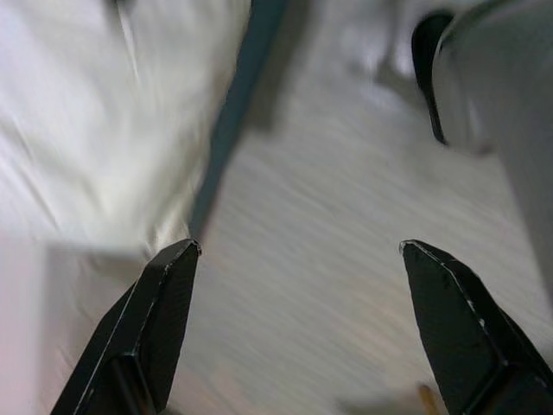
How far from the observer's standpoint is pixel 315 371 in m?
0.97

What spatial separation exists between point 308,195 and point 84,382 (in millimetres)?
665

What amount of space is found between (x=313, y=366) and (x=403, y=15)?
2.791ft

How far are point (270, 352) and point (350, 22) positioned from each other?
2.743 ft

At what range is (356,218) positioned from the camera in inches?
27.80

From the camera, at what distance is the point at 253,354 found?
1.02 meters

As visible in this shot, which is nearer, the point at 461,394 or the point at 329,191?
the point at 461,394

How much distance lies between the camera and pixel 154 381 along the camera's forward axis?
74 mm

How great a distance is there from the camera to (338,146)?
65.9 cm

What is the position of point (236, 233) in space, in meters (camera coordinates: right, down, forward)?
(-0.100, 0.066, 0.844)

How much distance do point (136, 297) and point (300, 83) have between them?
0.60 metres

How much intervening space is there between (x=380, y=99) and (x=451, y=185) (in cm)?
19.1

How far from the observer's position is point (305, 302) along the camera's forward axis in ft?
2.83

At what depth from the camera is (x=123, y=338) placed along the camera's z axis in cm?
6.8

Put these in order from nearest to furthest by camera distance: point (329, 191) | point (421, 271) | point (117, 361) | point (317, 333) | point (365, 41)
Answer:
point (117, 361)
point (421, 271)
point (365, 41)
point (329, 191)
point (317, 333)

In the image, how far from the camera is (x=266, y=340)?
0.97 m

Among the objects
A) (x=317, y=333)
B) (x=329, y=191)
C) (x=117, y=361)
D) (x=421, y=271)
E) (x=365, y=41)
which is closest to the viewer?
(x=117, y=361)

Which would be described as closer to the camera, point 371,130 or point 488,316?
point 488,316

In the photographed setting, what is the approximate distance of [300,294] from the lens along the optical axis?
859 millimetres

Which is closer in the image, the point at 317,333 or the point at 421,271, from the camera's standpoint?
the point at 421,271

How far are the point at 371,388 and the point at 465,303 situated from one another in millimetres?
990

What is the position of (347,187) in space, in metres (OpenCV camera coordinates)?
(0.134, -0.037, 0.682)

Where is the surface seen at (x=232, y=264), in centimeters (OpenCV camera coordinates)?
(-11.6, 14.7, 88.6)
